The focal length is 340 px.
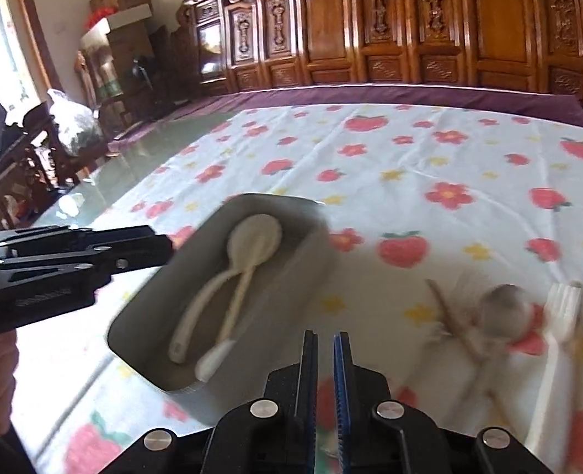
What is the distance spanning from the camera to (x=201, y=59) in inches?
66.48

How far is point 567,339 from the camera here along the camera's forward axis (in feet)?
0.609

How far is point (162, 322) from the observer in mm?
297

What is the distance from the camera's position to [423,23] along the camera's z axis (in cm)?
100.8

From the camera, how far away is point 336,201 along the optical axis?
0.401 m

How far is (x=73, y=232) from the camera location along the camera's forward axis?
19.0 cm

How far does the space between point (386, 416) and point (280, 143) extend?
22.24 inches

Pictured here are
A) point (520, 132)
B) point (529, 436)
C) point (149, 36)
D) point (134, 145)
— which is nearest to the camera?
point (529, 436)

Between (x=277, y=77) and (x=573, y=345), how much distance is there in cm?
156.1

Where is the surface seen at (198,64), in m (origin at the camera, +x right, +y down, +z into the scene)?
(-0.542, -0.982, 1.710)

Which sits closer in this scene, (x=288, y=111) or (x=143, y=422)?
(x=143, y=422)

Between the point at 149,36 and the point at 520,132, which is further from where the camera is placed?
the point at 149,36

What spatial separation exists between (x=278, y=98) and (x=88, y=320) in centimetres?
116.9

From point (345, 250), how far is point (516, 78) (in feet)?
3.552

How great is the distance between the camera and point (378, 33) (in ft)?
3.686

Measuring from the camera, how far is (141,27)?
1.646 meters

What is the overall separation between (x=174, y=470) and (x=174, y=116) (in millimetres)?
1728

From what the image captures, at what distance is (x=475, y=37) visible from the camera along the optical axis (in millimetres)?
924

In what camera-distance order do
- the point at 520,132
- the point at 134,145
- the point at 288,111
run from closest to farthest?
the point at 520,132 → the point at 288,111 → the point at 134,145

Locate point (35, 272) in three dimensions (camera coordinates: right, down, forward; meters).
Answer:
(-0.114, 0.013, 0.118)

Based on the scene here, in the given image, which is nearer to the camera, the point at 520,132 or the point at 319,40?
the point at 520,132

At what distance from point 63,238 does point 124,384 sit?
0.153 m

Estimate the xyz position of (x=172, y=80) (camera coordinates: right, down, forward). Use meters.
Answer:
(-0.745, -0.961, 1.848)
